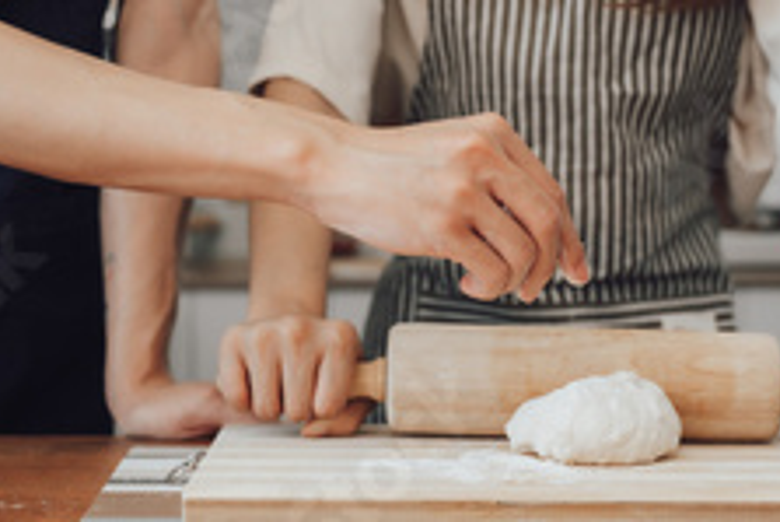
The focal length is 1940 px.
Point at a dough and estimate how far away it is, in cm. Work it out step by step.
Position in the image: (599, 422)
Endpoints: (505, 425), (680, 418)
Span in the image = √((680 − 505)² + (425 − 418)²) = 175 px
Actual span ≈ 12.4 cm
Depth = focal length × actual span / span in the image = 1940 × 12.4 / 175 = 137.5 cm
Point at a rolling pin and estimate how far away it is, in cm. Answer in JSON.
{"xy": [568, 355], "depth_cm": 151.4}
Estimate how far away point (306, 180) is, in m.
1.319
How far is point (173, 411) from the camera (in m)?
1.638
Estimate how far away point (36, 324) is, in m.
1.800
